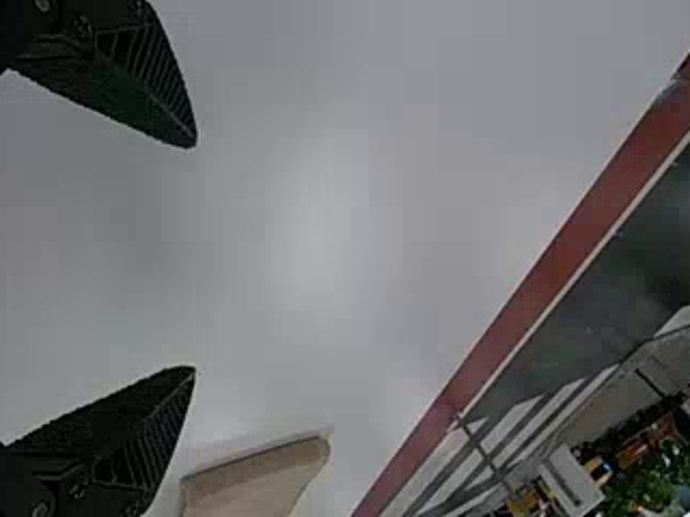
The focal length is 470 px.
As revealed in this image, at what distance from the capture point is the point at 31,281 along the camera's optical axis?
0.266m

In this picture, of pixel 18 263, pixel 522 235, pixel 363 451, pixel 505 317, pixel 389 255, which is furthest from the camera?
pixel 505 317

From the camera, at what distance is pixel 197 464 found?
49.2cm

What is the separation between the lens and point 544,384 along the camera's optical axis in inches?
171.16

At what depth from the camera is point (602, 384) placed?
5727 mm

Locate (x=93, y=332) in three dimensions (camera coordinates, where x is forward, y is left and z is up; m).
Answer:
(0.311, 0.161, -0.048)

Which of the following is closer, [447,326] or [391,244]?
[391,244]

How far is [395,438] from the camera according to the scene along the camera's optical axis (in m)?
0.741

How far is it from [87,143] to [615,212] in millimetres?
2931

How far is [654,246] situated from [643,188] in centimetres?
101.2

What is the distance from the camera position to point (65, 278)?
0.275 meters

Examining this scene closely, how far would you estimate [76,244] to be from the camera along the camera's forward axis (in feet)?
0.866

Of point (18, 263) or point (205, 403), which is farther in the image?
point (205, 403)

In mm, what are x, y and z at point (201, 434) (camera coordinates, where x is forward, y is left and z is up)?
(454, 136, -168)

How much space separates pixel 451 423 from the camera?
3.705m

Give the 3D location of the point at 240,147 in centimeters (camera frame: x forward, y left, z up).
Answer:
(27.1, 5.9, 6.3)

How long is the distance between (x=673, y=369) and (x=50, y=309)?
9239 millimetres

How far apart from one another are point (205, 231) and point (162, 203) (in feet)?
0.115

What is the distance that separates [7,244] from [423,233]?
0.292 m

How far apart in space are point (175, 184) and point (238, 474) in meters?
0.362

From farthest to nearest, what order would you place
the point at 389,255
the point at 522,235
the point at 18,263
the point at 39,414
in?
the point at 522,235
the point at 389,255
the point at 39,414
the point at 18,263

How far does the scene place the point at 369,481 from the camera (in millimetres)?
836

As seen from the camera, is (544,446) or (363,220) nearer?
(363,220)
